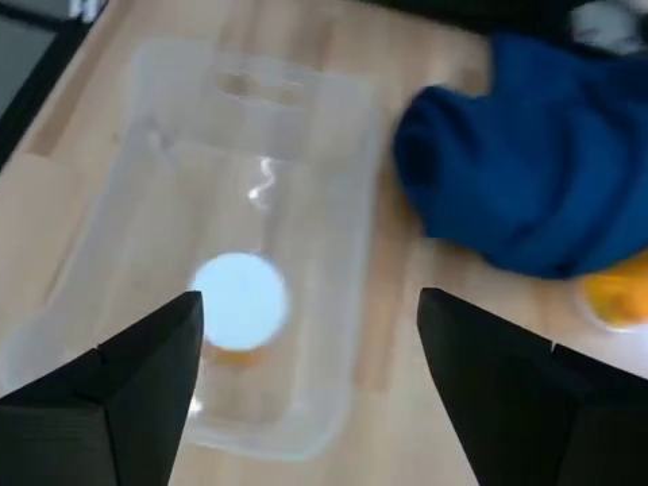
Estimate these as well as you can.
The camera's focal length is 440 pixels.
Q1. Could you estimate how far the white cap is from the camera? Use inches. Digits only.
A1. 8.1

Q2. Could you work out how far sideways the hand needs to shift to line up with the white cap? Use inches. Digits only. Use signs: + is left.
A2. 1.2

